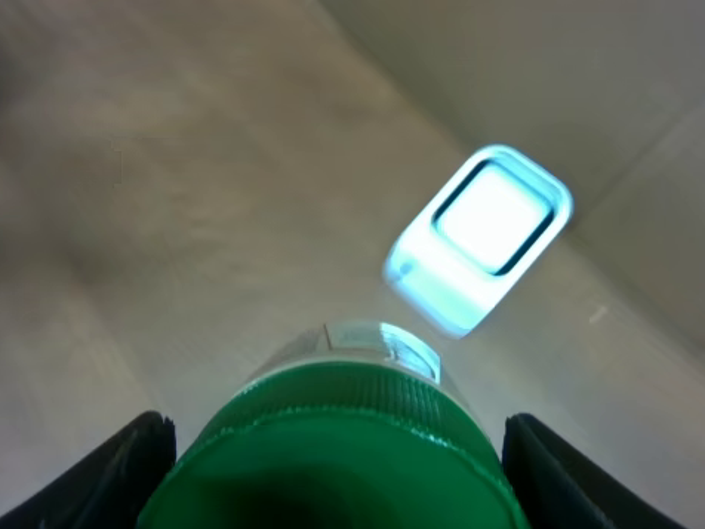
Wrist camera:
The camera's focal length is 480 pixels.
the point at (422, 51) to the point at (98, 265) straight line (centimetres): 37.3
the point at (98, 265)-to-point at (62, 28) depth gap (centimetres): 12.2
dist the point at (234, 390) to the point at (34, 58) (centimetres): 42.9
distance between the point at (615, 82) and the point at (62, 28) (centimetres): 56.4
depth of the point at (422, 51) (centimetres): 49.0
sensor-to-point at (234, 390) distance (centimetres): 37.2
depth at the point at (421, 417) (centimetres): 7.5
the point at (34, 58) compared to the point at (615, 82), nearer: point at (615, 82)
